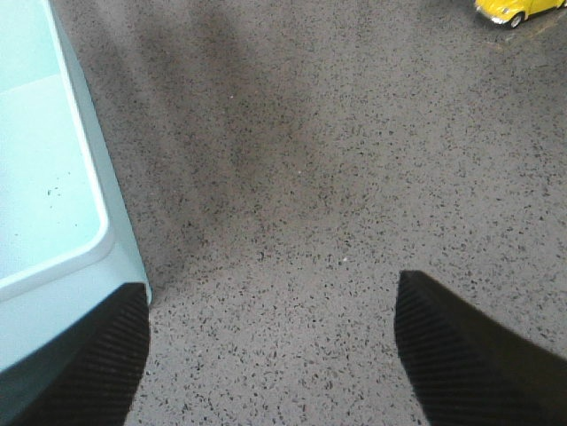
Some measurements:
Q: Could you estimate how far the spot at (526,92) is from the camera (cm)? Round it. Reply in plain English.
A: The depth of the spot at (526,92) is 38 centimeters.
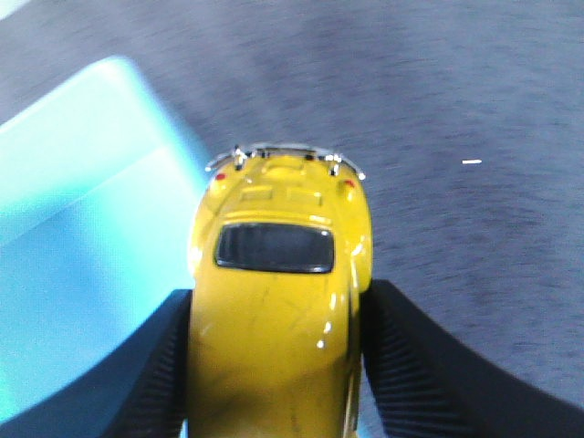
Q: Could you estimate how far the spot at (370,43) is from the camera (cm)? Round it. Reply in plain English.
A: The depth of the spot at (370,43) is 34 centimeters.
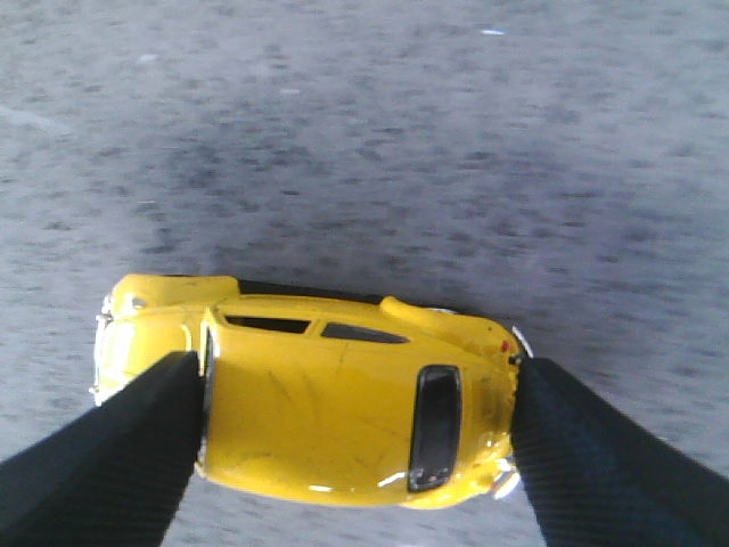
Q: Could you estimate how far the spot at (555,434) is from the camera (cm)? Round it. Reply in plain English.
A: The depth of the spot at (555,434) is 10 centimeters.
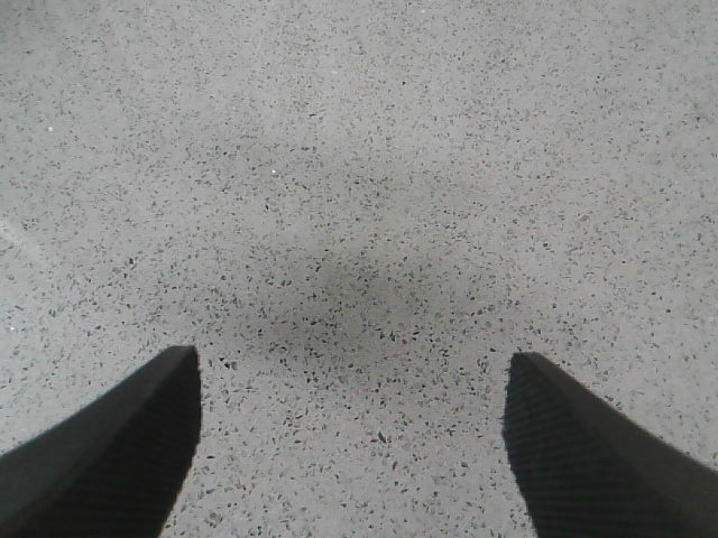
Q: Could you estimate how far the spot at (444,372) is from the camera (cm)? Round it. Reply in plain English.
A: The depth of the spot at (444,372) is 28 centimeters.
